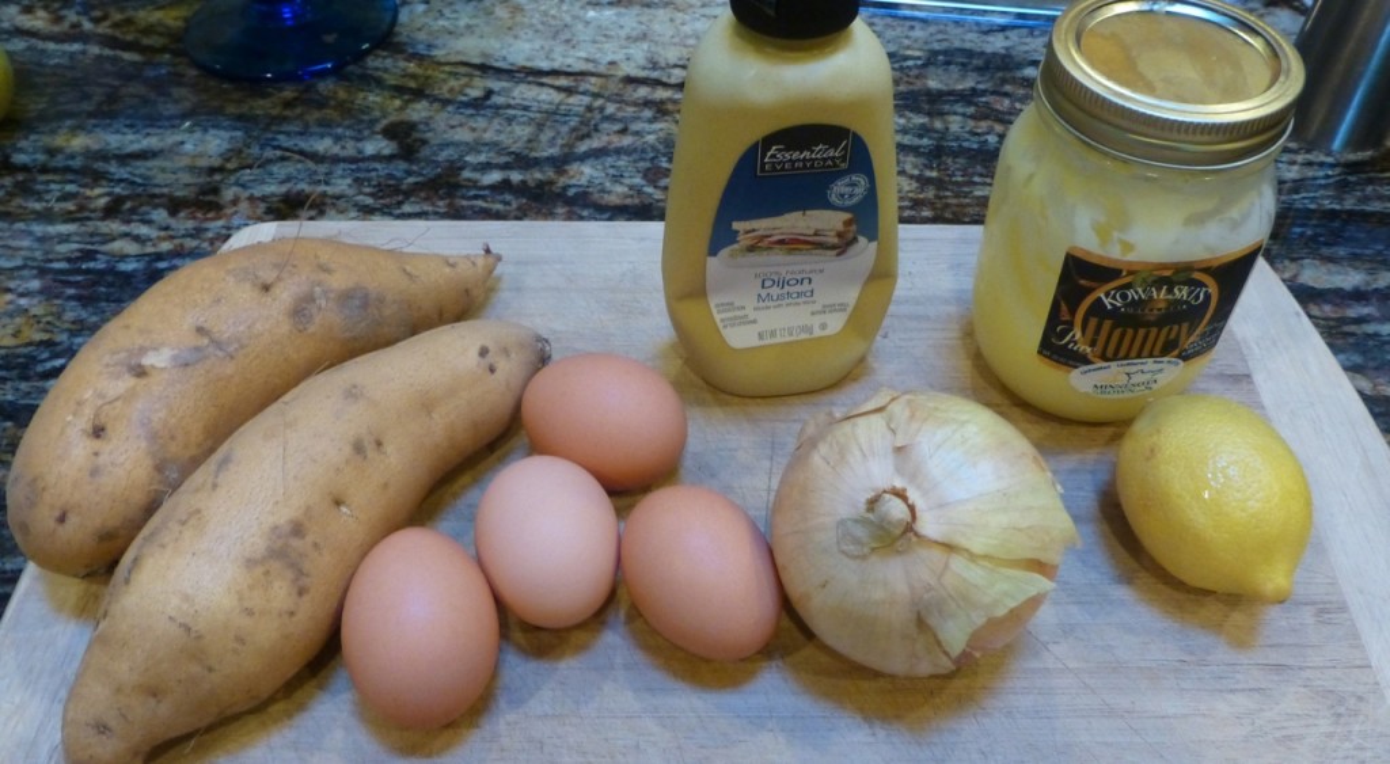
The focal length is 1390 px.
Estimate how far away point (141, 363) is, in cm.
45.0
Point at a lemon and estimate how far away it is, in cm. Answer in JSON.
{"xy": [1215, 494], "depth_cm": 43.3}
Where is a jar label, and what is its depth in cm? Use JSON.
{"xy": [1139, 316], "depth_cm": 46.3}
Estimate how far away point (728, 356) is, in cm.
50.8
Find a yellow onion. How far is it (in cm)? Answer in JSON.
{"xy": [918, 532], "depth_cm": 40.6}
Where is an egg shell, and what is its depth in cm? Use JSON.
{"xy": [420, 630], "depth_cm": 39.9}
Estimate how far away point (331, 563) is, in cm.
42.4
